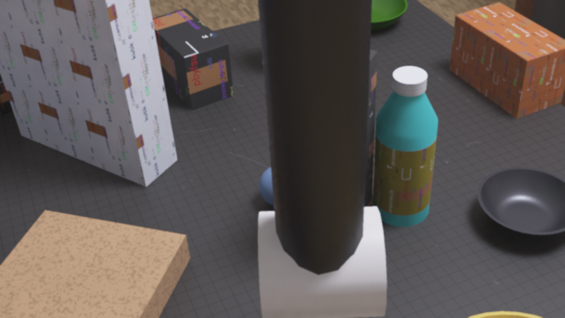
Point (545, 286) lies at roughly 64cm from the camera.
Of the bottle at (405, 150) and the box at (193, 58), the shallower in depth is the bottle.
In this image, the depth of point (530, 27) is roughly 85cm.
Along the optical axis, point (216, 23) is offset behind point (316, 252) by 235cm.
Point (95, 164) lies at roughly 81cm from the camera.
